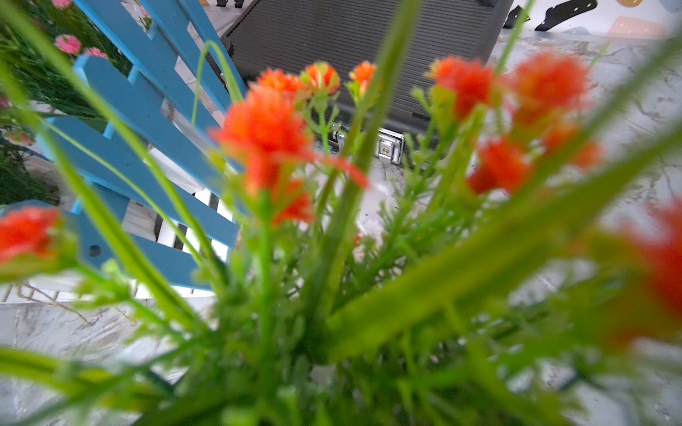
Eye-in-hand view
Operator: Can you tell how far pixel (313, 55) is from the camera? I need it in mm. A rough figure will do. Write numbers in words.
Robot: Two hundred fifty-two millimetres.
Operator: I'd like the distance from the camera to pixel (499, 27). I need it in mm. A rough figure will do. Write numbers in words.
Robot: Two hundred thirty-one millimetres.
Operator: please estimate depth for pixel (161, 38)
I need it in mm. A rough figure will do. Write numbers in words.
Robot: One hundred sixty-two millimetres.
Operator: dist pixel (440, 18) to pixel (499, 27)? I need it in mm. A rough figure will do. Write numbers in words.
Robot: Fifty-six millimetres.
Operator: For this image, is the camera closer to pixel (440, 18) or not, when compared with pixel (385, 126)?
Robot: No.
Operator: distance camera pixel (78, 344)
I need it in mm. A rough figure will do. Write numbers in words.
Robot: Two hundred forty-two millimetres.
